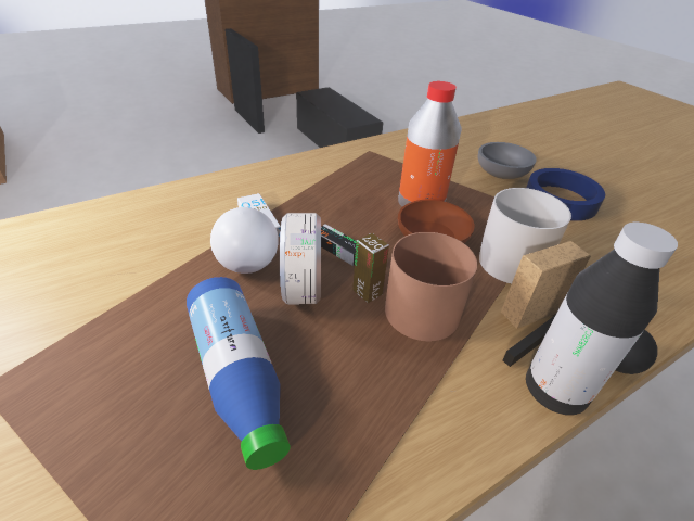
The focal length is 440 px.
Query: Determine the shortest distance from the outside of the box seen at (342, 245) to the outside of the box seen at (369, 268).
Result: Roughly 3 centimetres.
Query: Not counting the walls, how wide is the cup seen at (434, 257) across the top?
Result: Roughly 7 centimetres.
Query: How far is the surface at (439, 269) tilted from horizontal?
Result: Roughly 90°.
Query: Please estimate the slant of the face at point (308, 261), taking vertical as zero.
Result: Roughly 38°.
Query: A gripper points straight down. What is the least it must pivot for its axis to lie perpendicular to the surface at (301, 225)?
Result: Roughly 5°.
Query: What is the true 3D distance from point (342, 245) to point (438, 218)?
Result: Roughly 14 centimetres.
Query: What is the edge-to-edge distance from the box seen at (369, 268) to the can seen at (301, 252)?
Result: Roughly 3 centimetres.
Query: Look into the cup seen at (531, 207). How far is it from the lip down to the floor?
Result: Roughly 7 centimetres.
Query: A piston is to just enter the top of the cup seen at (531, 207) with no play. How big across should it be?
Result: Roughly 7 centimetres.
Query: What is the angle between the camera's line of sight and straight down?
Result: Roughly 50°.
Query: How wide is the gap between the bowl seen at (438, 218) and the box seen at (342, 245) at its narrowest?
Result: Roughly 5 centimetres.
